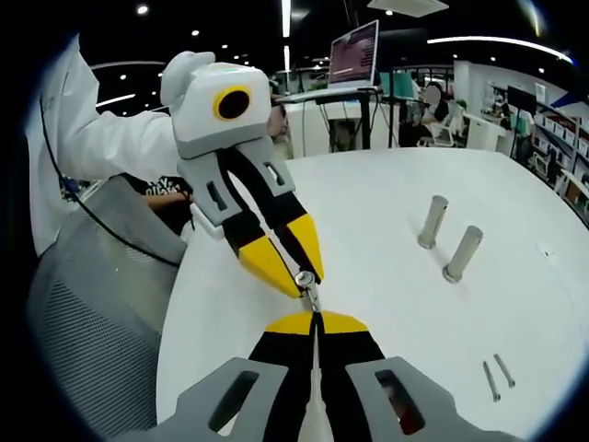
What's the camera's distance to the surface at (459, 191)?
30.0 cm
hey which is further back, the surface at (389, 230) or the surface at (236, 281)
the surface at (389, 230)
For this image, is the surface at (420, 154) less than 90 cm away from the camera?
yes
